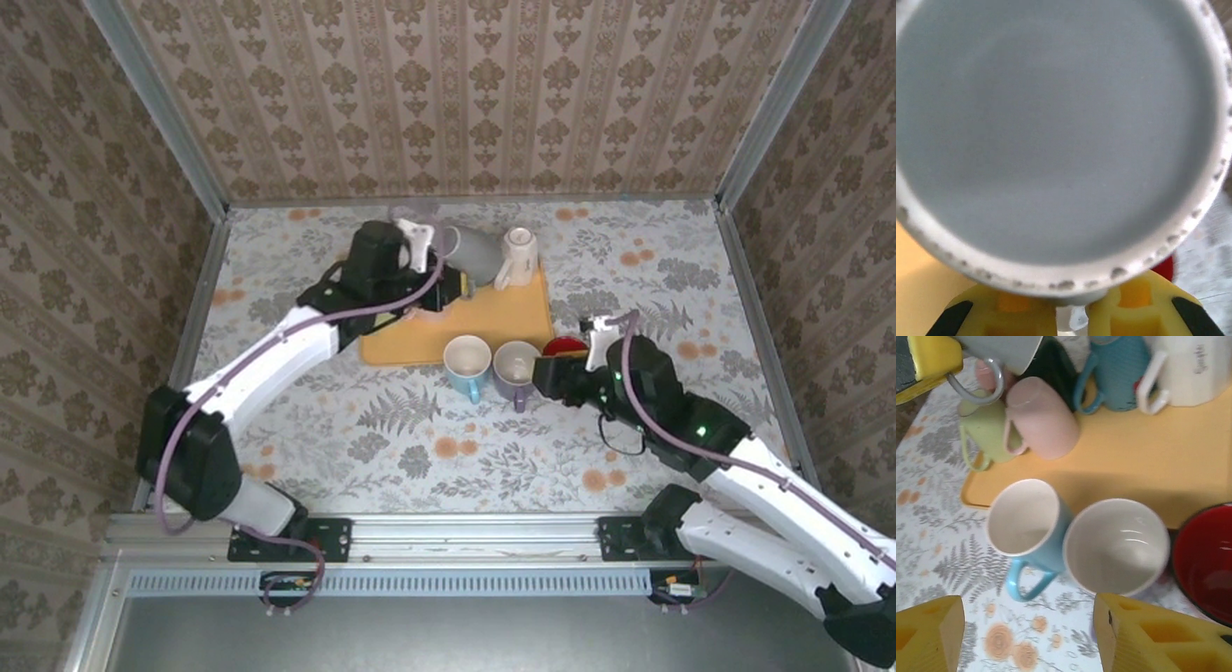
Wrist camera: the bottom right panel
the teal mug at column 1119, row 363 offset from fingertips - Right by 0.118 m, up by 0.082 m, forward by 0.310 m.
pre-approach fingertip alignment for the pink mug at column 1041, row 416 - Right by 0.022 m, up by 0.019 m.
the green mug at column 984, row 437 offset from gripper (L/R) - Left by 0.061 m.
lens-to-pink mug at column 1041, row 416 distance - 0.359 m.
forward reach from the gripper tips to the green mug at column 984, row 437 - 0.358 m.
